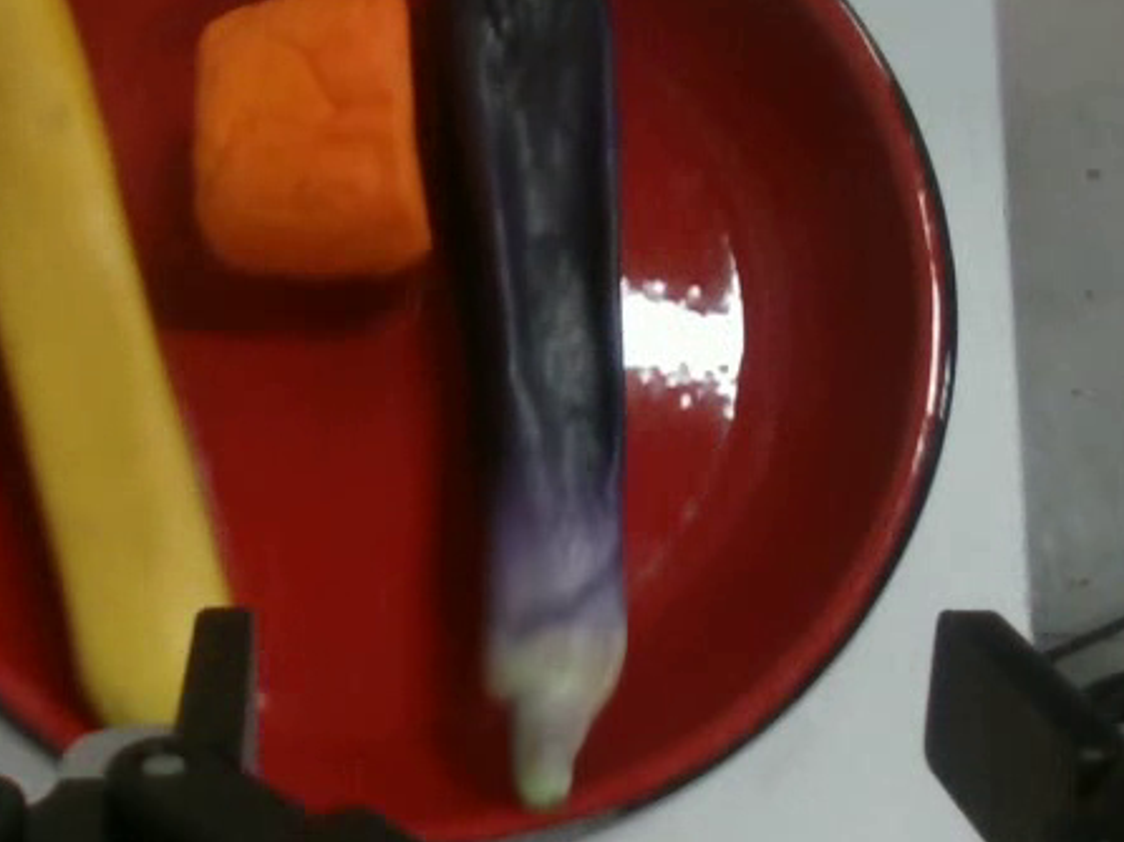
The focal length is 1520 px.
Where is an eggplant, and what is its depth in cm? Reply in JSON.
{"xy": [527, 28], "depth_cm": 33.5}
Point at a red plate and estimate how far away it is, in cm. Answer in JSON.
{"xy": [790, 326], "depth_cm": 35.9}
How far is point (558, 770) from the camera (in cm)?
30.3
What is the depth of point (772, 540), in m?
0.338
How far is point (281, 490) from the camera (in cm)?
34.6
